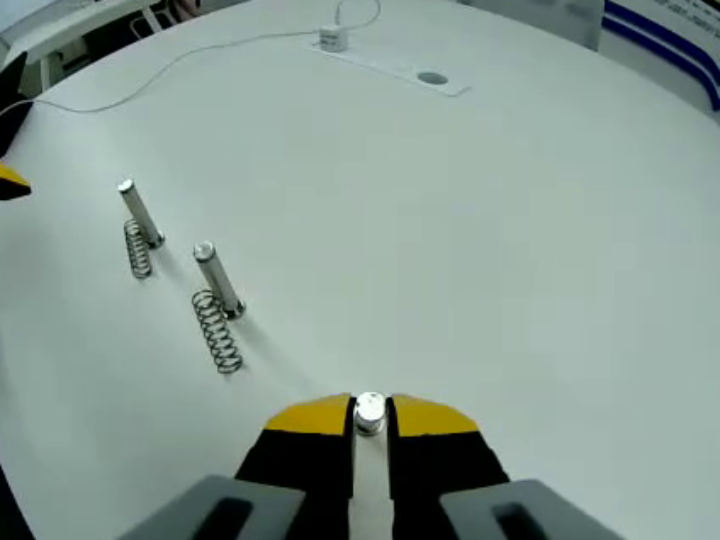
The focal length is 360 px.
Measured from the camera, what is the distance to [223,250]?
0.236 metres

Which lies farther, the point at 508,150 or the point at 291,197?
the point at 508,150

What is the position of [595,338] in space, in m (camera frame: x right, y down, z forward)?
(0.153, 0.050, 0.197)

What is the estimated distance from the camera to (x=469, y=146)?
0.316 metres

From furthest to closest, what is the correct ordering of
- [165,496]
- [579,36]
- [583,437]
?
[579,36] > [583,437] > [165,496]

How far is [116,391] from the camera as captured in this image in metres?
0.171

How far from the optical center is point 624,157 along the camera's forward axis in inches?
12.93

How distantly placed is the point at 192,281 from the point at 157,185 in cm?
12.1

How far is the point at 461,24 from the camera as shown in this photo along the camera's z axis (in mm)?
607

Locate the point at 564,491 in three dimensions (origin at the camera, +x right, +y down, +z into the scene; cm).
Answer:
(10.6, 12.4, 14.3)

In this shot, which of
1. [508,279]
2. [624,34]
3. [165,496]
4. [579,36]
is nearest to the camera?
[165,496]

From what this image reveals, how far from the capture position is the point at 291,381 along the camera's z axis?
185 mm

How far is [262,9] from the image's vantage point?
2.196 feet

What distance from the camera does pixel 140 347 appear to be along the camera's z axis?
19.0 cm

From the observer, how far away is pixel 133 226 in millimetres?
237

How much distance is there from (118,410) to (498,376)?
0.221m

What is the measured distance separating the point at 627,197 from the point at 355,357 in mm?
308

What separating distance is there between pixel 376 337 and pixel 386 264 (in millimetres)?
53

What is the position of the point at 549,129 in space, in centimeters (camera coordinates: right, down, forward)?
(21.9, -15.7, 34.8)

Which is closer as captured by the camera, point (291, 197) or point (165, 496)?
point (165, 496)

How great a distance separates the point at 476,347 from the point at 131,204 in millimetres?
236

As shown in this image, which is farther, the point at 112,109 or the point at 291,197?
the point at 112,109

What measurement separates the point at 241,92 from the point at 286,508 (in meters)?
0.433
